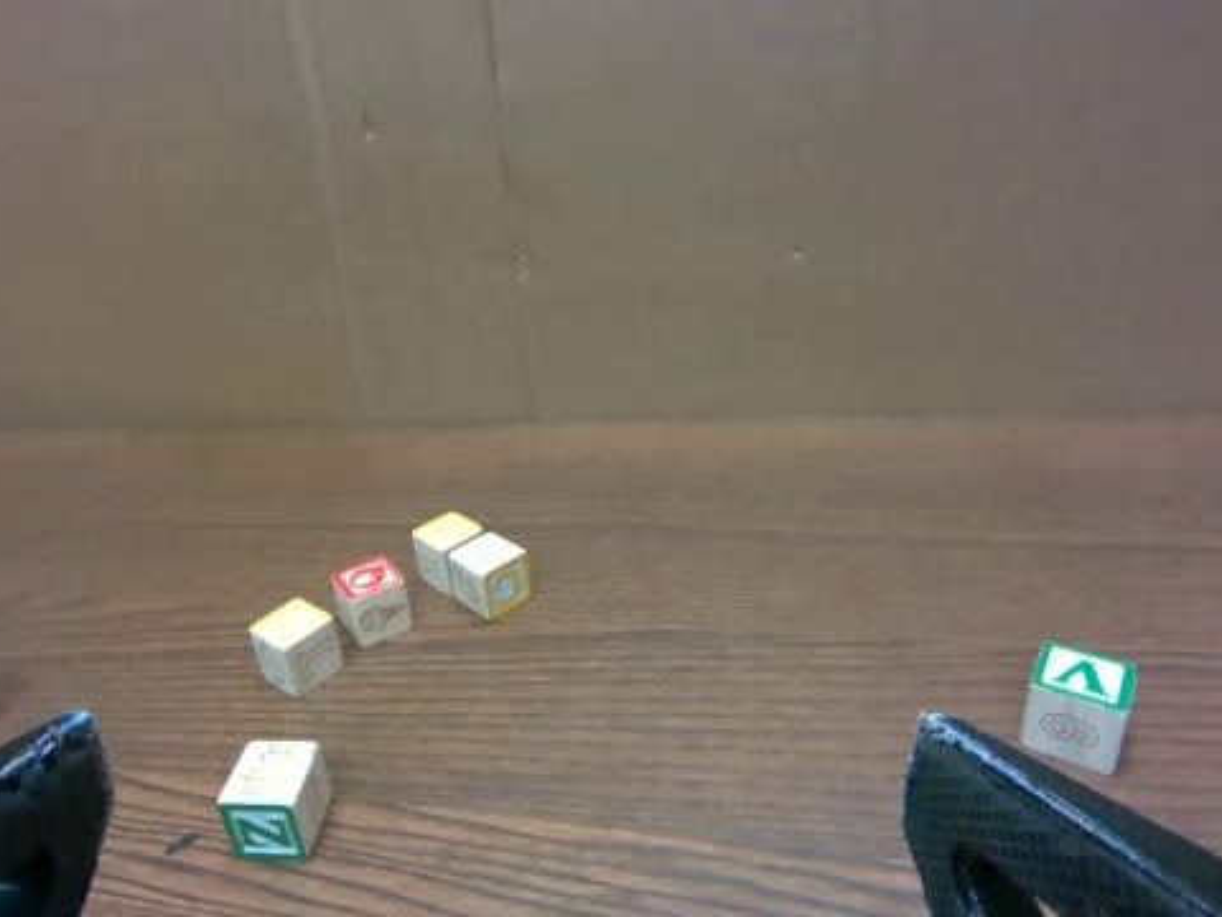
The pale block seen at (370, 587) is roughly 3.3 centimetres across.
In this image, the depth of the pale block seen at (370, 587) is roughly 41.7 centimetres.
